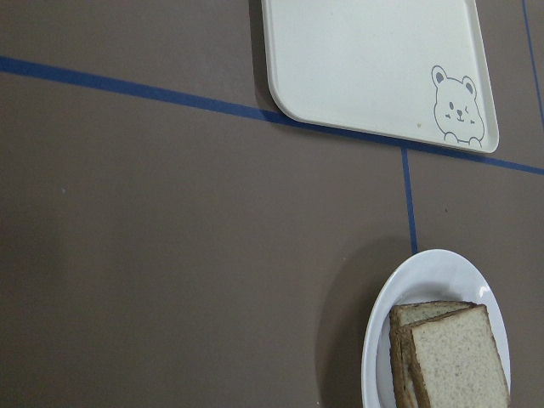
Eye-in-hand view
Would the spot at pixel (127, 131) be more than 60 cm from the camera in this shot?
No
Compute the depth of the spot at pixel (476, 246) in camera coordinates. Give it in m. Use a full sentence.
The range from the camera to the spot at pixel (476, 246) is 0.491 m.
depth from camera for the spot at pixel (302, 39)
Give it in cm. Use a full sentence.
Looking through the camera, the spot at pixel (302, 39) is about 37.5 cm away.
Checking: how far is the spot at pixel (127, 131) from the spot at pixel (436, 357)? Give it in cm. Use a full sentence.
The straight-line distance between the spot at pixel (127, 131) and the spot at pixel (436, 357) is 31.6 cm.
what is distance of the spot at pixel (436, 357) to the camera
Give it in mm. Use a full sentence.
The spot at pixel (436, 357) lies at roughly 350 mm from the camera.
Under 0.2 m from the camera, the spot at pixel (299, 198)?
No
